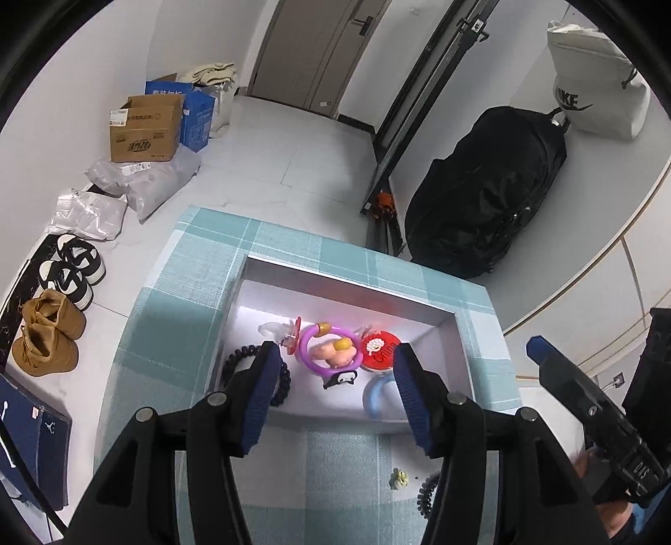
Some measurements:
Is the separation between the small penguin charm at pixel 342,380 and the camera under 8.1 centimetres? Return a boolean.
False
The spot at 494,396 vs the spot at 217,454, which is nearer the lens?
The spot at 217,454
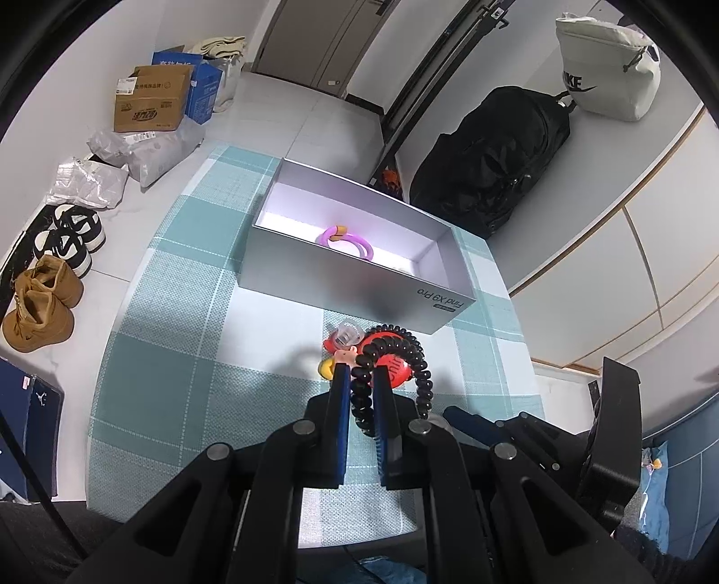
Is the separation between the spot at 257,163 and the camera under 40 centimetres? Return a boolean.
True
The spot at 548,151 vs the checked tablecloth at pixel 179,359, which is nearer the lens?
The checked tablecloth at pixel 179,359
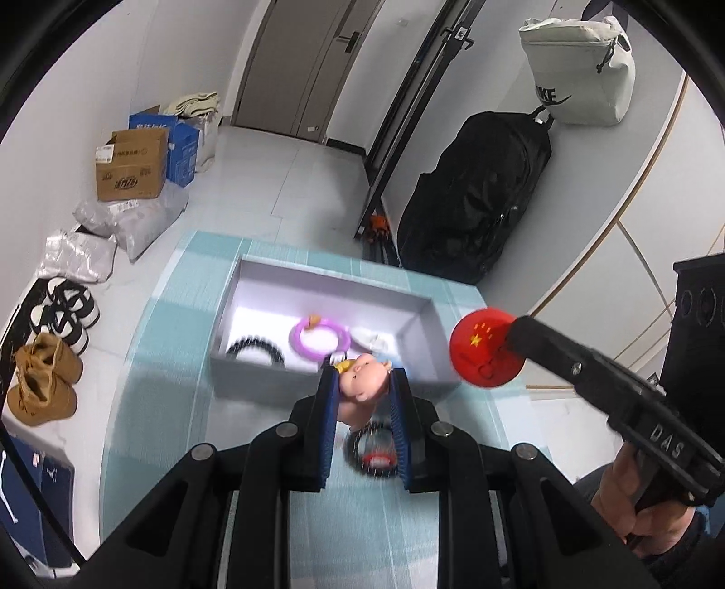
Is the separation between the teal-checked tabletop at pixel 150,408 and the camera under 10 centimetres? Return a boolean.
False
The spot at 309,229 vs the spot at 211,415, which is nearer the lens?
The spot at 211,415
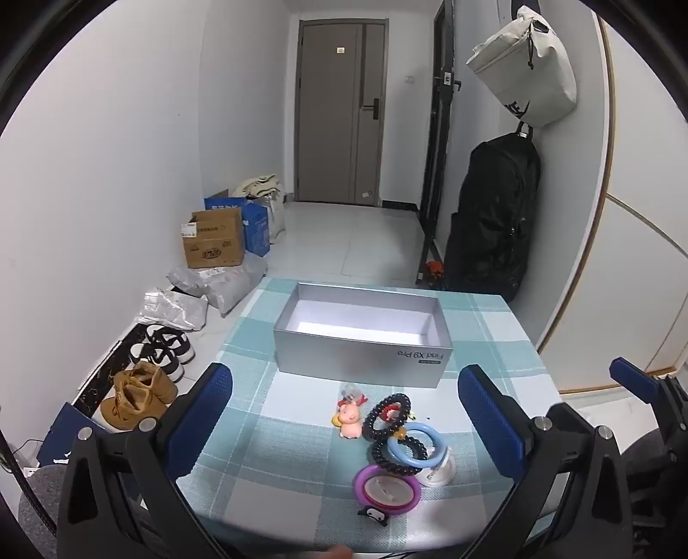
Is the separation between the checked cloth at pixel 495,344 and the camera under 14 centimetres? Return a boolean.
False
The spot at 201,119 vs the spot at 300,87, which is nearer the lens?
The spot at 201,119
